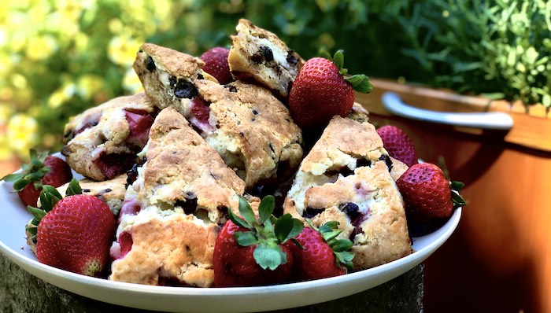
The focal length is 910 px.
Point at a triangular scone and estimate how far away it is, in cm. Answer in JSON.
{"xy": [173, 208], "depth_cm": 52.0}
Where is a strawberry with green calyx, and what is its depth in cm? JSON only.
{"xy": [72, 231], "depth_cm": 51.2}
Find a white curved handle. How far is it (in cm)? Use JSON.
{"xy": [448, 117], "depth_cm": 76.0}
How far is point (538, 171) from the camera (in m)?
0.72
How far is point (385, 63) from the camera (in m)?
0.92
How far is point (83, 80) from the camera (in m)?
1.06
